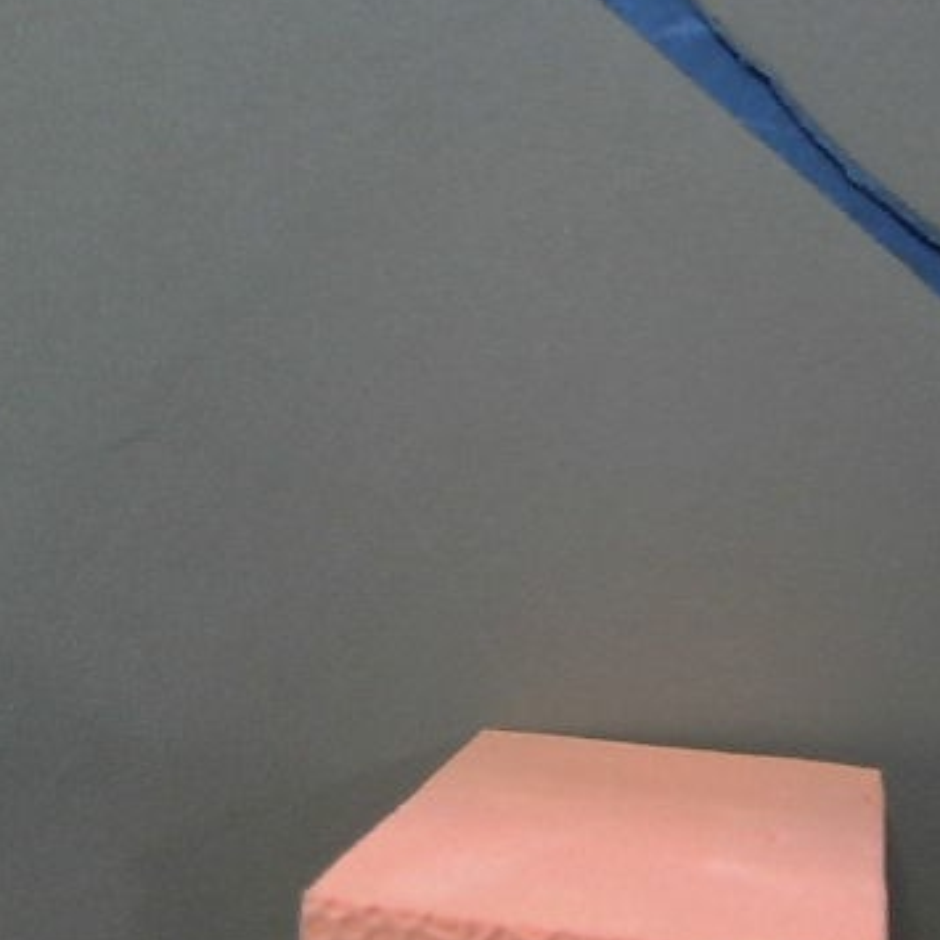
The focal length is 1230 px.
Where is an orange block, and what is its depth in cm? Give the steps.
Position in the image: (575, 898)
Edge pixels: (305, 894), (883, 894)
Apparent size = 883 - 305 = 578 px
Real size: about 6.2 cm
Depth = focal length * real size / apparent size = 1230 * 6.2 / 578 = 13.2 cm
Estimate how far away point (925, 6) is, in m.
0.188
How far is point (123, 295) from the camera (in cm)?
18.8
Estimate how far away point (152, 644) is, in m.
0.187
